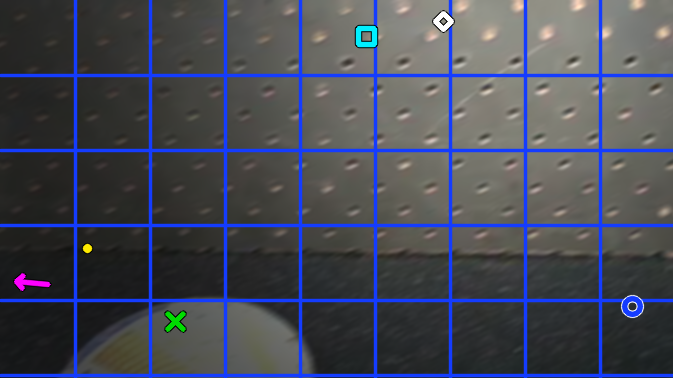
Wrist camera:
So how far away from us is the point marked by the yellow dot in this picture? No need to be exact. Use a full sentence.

The range from the camera to the point marked by the yellow dot is 16 inches.

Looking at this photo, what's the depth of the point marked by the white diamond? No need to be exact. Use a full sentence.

The camera's distance to the point marked by the white diamond comes out to 13 inches.

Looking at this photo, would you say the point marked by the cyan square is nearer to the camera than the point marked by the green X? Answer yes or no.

no

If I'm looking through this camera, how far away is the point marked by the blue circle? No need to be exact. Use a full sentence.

The point marked by the blue circle is at a depth of 13 inches.

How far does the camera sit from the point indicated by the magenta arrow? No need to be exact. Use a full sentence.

The distance from the camera to the point indicated by the magenta arrow is 15 inches.

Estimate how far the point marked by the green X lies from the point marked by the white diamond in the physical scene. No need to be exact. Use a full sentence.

In the real scene, the point marked by the white diamond and the point marked by the green X are separated by 7 inches, point to point.

